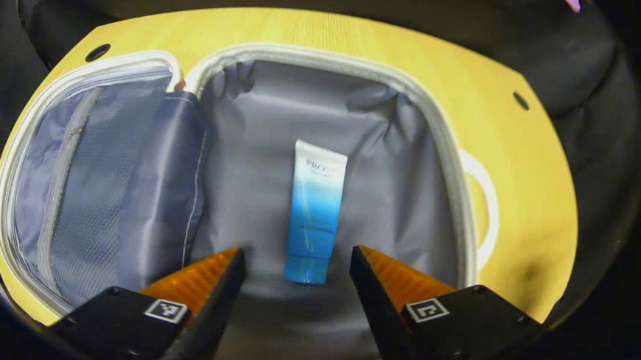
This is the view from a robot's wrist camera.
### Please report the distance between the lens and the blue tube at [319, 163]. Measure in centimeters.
18.8 cm.

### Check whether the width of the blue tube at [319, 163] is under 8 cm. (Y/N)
Y.

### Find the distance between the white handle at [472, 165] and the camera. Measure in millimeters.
228 mm.

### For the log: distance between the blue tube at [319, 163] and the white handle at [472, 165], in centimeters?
19.5 cm.

